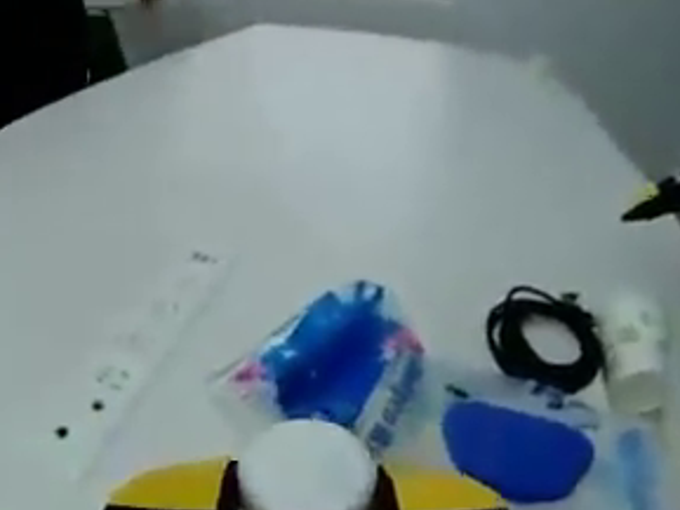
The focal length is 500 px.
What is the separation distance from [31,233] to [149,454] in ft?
1.151

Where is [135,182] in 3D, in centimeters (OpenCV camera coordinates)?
(-27.5, -9.6, 62.9)

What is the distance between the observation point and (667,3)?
181.0 cm

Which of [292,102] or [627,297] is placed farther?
[292,102]

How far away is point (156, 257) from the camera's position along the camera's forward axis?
1.612ft

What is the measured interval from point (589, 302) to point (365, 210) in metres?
0.279

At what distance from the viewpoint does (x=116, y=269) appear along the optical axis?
470mm

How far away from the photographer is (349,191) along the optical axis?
631mm

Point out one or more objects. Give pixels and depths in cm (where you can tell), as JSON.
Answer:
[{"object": "white table", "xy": [307, 151], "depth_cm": 73.2}, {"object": "flat wipes packet", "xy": [622, 485], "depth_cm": 26.8}, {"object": "coiled black cable", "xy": [544, 337]}, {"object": "blue crumpled bag", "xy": [332, 351], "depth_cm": 34.8}, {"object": "flush white socket strip", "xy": [137, 351], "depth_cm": 38.1}, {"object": "tipped paper cup", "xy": [634, 351], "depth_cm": 33.0}]

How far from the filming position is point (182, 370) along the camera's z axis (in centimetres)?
37.0

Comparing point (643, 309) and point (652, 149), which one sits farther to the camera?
point (652, 149)

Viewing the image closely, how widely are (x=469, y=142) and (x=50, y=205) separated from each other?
0.652 m

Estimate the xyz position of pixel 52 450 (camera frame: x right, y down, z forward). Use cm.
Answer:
(-19.9, 14.0, 29.0)

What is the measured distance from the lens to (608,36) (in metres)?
1.996

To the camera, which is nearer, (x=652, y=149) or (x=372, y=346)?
(x=372, y=346)

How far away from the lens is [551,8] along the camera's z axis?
6.599 ft

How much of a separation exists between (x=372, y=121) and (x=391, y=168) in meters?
0.197

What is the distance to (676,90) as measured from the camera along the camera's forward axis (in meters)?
2.014
